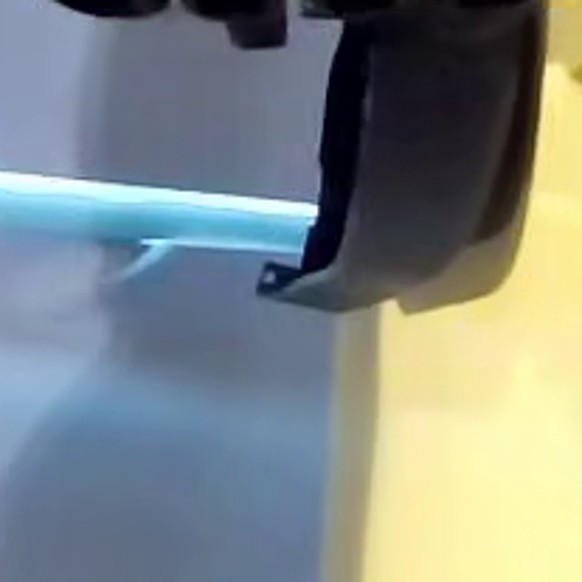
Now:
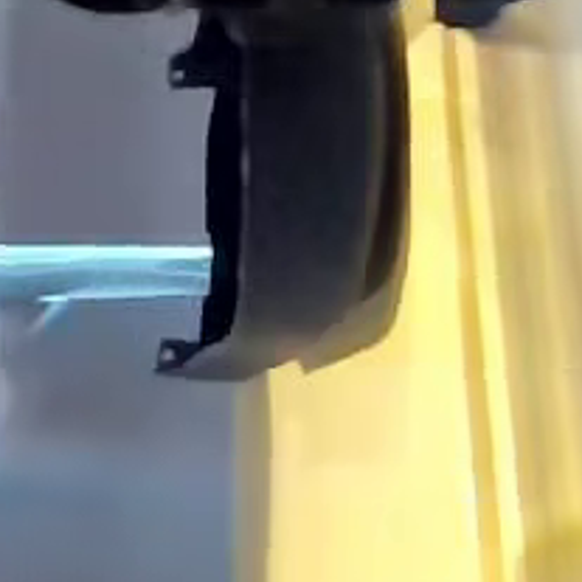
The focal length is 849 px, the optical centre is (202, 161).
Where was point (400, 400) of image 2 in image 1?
out of view
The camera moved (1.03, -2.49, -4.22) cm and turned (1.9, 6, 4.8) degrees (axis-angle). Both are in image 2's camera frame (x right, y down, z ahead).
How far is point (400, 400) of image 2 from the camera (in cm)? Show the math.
In image 1: out of view, so can't triangulate
Depth by eye ≈ 19.0 cm
